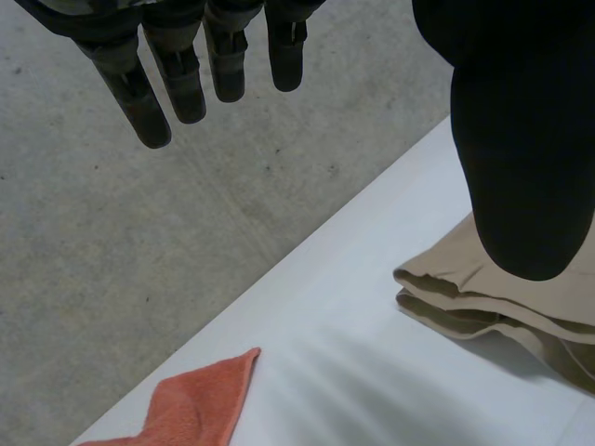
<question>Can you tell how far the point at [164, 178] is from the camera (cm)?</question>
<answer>approx. 61.6 cm</answer>
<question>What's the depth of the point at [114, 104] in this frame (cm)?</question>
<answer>approx. 58.7 cm</answer>
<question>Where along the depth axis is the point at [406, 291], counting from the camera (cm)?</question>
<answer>approx. 33.9 cm</answer>
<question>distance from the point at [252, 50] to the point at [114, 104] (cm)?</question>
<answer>approx. 26.3 cm</answer>
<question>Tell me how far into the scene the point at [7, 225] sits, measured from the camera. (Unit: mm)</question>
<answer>approx. 532 mm</answer>
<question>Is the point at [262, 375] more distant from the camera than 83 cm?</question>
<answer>no</answer>
